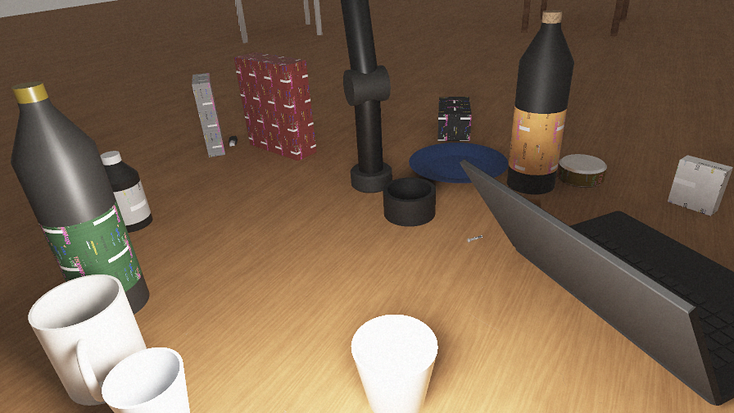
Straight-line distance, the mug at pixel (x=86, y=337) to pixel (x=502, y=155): 80.8cm.
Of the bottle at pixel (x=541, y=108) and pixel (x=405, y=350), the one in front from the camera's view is pixel (x=405, y=350).
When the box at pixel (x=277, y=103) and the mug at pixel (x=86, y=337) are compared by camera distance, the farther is the box.
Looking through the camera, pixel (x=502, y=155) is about 100.1cm away.
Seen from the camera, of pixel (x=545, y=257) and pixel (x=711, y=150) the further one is pixel (x=711, y=150).
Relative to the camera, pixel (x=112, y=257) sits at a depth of 60.4cm.
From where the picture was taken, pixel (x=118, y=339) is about 51.0cm away.
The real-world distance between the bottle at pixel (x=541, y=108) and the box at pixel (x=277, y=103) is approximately 54.5cm.
